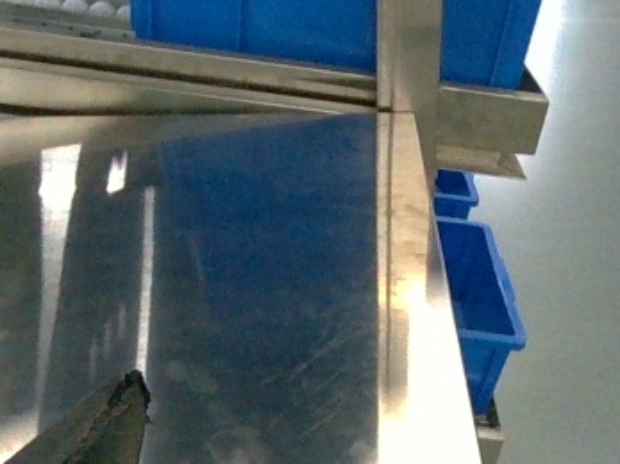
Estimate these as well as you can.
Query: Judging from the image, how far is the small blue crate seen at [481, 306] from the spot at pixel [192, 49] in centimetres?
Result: ~68.9 centimeters.
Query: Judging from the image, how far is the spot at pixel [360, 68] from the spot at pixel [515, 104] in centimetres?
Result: ~18.2 centimeters.
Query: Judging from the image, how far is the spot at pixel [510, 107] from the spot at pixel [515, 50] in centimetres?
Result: ~6.5 centimeters.
